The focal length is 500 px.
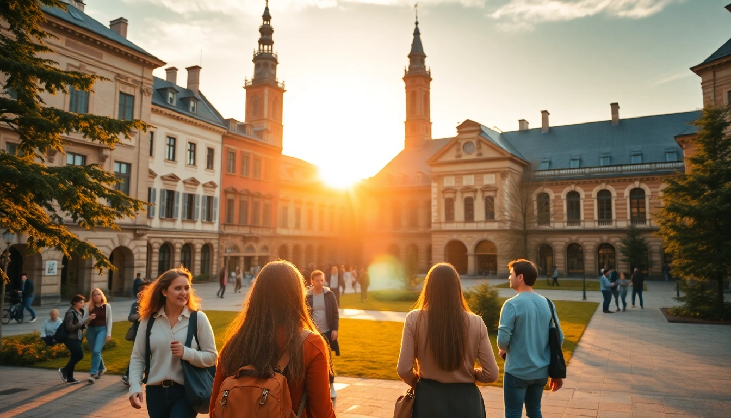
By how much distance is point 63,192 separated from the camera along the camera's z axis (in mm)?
9477

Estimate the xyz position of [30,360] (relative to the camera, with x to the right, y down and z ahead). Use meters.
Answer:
(-7.47, 3.38, 11.16)

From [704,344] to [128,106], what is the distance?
28.3 meters

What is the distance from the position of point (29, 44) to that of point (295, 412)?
11.3 meters

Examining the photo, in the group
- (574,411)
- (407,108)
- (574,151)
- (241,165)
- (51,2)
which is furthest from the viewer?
(407,108)

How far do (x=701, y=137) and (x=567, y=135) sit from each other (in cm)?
3462

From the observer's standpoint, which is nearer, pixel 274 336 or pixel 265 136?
pixel 274 336

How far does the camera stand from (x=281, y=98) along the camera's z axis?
55.0 m

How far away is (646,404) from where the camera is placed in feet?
25.5

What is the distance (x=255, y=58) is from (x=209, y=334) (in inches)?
2108

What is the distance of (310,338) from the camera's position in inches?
117

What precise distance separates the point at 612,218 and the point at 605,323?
1269 inches

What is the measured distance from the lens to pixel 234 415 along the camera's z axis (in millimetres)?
2709

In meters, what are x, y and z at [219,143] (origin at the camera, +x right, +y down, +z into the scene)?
(-11.81, -5.26, 40.47)

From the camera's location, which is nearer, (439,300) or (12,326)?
(439,300)

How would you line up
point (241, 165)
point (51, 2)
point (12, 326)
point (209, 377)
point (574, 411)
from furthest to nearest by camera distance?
1. point (241, 165)
2. point (12, 326)
3. point (51, 2)
4. point (574, 411)
5. point (209, 377)

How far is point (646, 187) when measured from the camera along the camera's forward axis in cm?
4497

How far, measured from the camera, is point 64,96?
24453 millimetres

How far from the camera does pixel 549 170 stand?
49.5m

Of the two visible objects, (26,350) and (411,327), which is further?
(26,350)

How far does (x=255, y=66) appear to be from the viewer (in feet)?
178

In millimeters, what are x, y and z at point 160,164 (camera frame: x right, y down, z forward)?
(-14332, -3094, 34938)

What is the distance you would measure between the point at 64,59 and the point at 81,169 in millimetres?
18607
